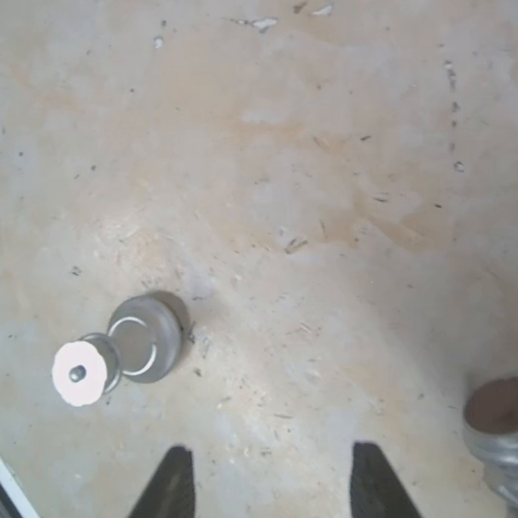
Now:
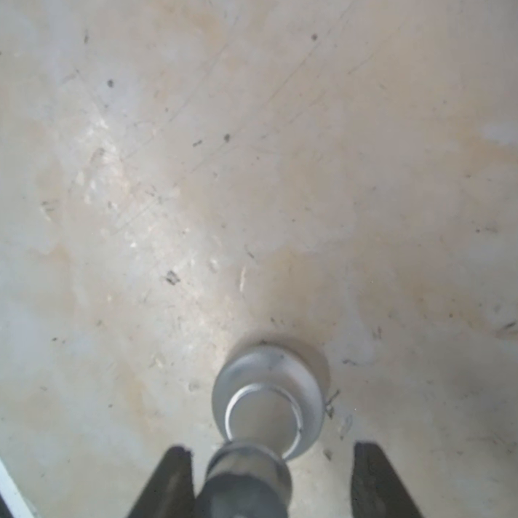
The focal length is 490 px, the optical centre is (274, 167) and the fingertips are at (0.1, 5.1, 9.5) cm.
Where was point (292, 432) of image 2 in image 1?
[150, 348]
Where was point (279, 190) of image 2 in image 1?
[130, 192]
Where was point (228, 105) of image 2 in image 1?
[90, 147]
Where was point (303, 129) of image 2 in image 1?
[136, 149]
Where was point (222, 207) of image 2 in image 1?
[98, 214]
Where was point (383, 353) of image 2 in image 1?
[217, 286]
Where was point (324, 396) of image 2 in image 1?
[181, 326]
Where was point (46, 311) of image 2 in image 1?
[2, 317]
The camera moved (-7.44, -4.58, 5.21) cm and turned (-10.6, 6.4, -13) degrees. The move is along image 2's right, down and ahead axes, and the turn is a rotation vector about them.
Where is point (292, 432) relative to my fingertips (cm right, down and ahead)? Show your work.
Same point in image 1: (150, 348)
Lens distortion: small
Without the rotation = (150, 348) rotated by (10.6, -6.4, 13) degrees = (69, 218)
Parallax in x = 69 - 292 = -223 px
Pixels from centre = 69 - 274 = -205 px
Depth = (focal length * move right - pixels from centre * move ahead) / parallax = (490 * (-7.44) - (-205) * 5.21) / (-223) = (-3645.6 - (-1068.05)) / (-223) = -2577.55 / (-223) = 11.6 cm
Right of the camera ~ 0.4 cm
Down from the camera ~ 5.8 cm
From the fingertips = (right, down, depth) - fingertips = (0.4, 5.8, 11.6) - (0.1, 5.1, 9.5) = (0.3, 0.7, 2.1) cm
Would closing now pinch that exact spot? no
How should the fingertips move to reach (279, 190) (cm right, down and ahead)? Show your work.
Same point in image 1: (130, 192)
Lens distortion: small
Without the rotation = (130, 192) rotated by (10.6, -6.4, 13) degrees = (75, 59)
Parallax in x = 75 - 279 = -204 px
Pixels from centre = 75 - 274 = -199 px
Depth = (focal length * move right - pixels from centre * move ahead) / parallax = (490 * (-7.44) - (-199) * 5.21) / (-204) = (-3645.6 - (-1036.79)) / (-204) = -2608.81 / (-204) = 12.8 cm
Right of the camera = (x - centre x) * depth / focal length = (279 - 274) * 12.8 / 490 = 0.1 cm
Down from the camera = (y - centre y) * depth / focal length = (190 - 167) * 12.8 / 490 = 0.6 cm
From the fingertips = (right, down, depth) - fingertips = (0.1, 0.6, 12.8) - (0.1, 5.1, 9.5) = (0.0, -4.5, 3.3) cm
Would closing now pinch that exact spot? no
